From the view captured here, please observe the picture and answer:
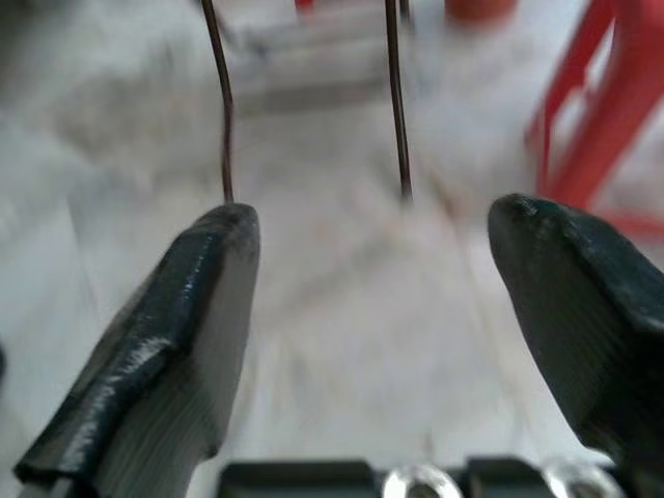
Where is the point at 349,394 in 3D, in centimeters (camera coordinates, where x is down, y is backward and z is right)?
(27.2, -75.7, 3.7)

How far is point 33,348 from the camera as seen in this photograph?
3.087 feet

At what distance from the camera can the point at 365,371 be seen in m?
0.773

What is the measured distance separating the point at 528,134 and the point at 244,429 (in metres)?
0.854

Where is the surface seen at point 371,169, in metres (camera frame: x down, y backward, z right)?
(-0.174, -0.983, 0.101)

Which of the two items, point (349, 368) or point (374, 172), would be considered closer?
point (349, 368)

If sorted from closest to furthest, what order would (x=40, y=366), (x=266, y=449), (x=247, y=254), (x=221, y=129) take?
1. (x=247, y=254)
2. (x=266, y=449)
3. (x=40, y=366)
4. (x=221, y=129)

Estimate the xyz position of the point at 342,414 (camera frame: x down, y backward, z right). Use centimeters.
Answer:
(30.1, -74.1, 2.6)

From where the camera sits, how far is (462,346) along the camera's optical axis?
29.98 inches

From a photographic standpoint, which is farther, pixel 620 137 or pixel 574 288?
pixel 620 137

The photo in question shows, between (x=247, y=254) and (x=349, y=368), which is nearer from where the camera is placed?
(x=247, y=254)

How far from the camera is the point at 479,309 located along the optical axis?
79.0 cm

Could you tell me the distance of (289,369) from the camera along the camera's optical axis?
803mm

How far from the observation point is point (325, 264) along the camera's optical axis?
0.894m

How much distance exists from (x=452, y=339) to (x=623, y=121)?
1.427 ft

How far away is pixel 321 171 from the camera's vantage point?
1.011m

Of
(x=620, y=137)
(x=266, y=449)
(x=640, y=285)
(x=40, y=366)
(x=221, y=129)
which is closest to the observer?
(x=640, y=285)

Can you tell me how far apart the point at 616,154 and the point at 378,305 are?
46.4 centimetres

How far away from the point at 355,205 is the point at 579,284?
885 mm

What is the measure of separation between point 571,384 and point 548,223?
2.8cm

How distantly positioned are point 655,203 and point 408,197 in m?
0.482

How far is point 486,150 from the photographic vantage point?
0.946m

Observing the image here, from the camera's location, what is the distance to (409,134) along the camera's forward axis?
1013mm
